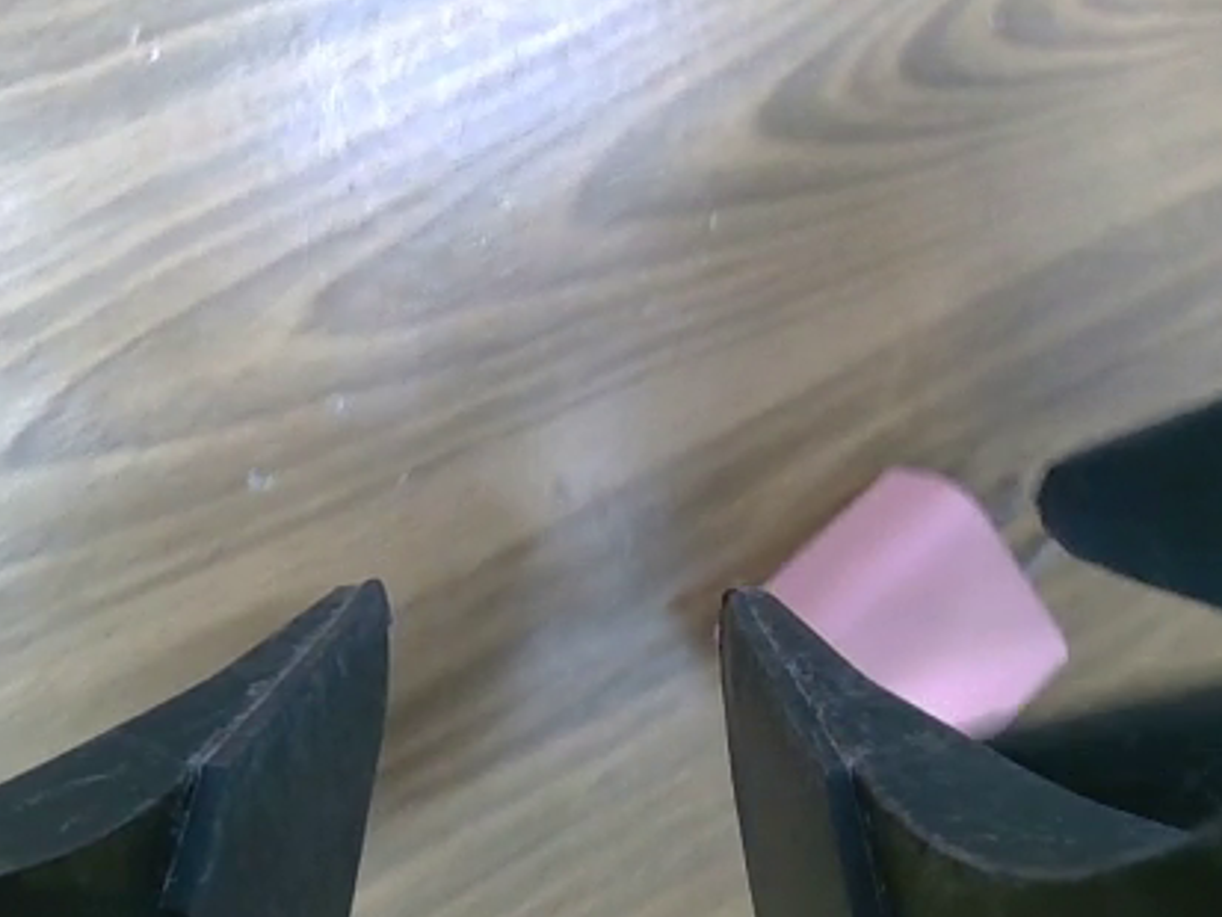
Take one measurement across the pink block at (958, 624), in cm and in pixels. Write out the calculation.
Real size ≈ 4.3 cm
Edges: (839, 515), (1033, 693)
Size in pixels = √((1033 - 839)² + (693 - 515)²) = 263 px
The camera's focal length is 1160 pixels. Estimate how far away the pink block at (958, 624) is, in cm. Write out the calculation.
Distance from the camera = focal length · real size / size in pixels = 1160 · 4.3 / 263 = 19.0 cm
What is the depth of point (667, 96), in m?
0.183
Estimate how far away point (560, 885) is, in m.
0.194
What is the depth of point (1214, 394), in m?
0.230
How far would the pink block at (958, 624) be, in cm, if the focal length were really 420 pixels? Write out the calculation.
Distance from the camera = focal length · real size / size in pixels = 420 · 4.3 / 263 = 6.9 cm
